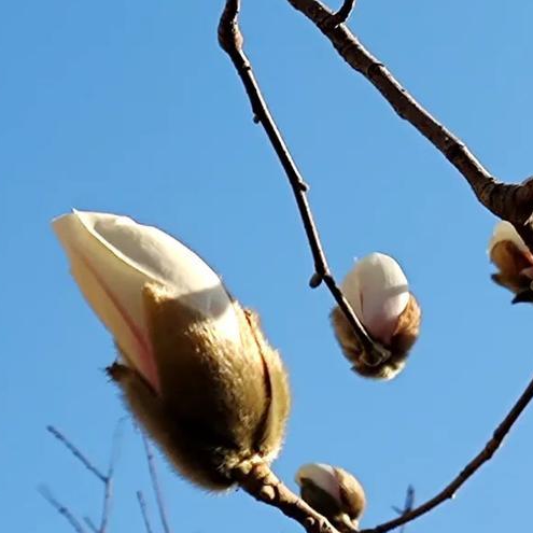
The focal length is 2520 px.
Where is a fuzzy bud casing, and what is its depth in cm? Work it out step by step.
Location: (179, 348)
Endpoints: (90, 212), (256, 462)
Size in the image = √((256 − 90)² + (462 − 212)²) = 300 px
Real size ≈ 5.4 cm
Depth = focal length × real size / size in the image = 2520 × 5.4 / 300 = 45.4 cm
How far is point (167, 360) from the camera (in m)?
0.453
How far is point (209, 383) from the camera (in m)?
0.452
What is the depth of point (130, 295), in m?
0.453
